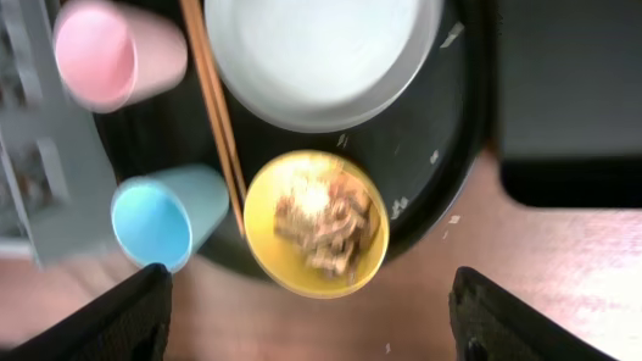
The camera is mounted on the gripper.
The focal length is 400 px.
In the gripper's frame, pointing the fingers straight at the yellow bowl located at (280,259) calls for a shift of 2.7 centimeters left and 17.4 centimeters down.
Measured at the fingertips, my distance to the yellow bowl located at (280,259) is 27.3 centimeters.
